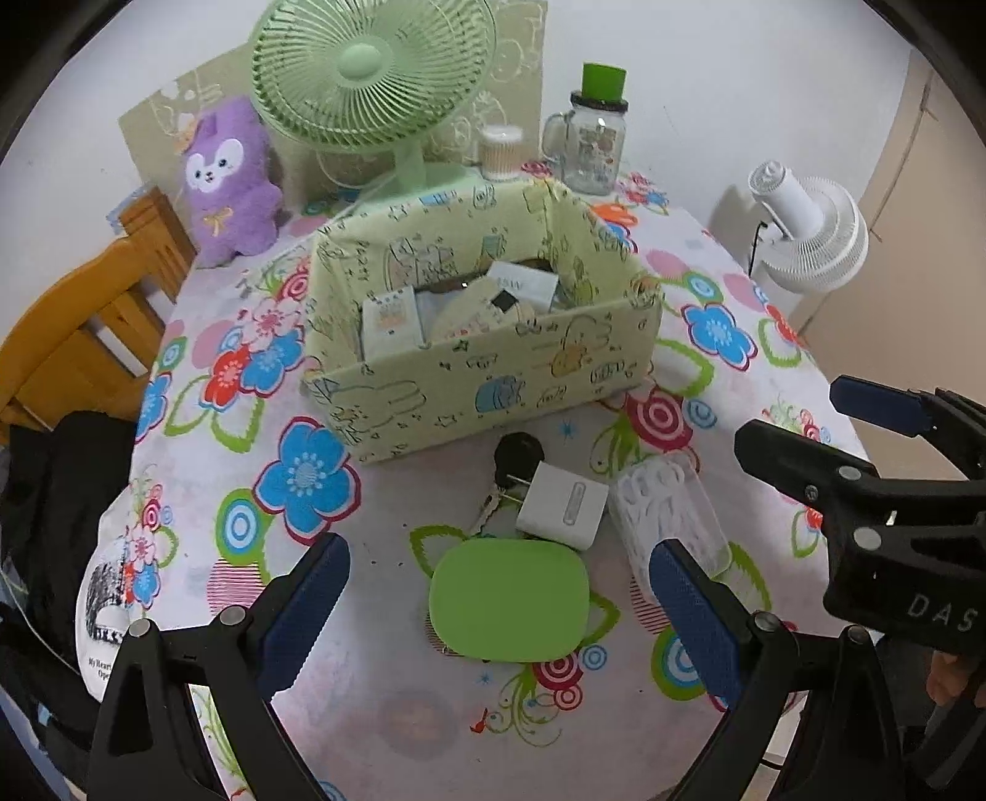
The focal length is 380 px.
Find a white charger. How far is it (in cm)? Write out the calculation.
Pixel: (562, 504)
Opposite edges: (527, 494), (600, 519)
Apparent size = sqrt((600 - 527)^2 + (519 - 494)^2) = 77 px
Actual size ≈ 4.5 cm
Depth = focal length * actual size / apparent size = 380 * 4.5 / 77 = 22.2 cm
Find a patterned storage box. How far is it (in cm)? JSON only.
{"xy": [486, 369], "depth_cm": 18.8}
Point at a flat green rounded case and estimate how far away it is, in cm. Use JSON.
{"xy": [509, 606], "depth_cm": 19.7}
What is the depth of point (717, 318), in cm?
31.6
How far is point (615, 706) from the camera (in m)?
0.172
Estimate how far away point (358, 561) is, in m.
0.215
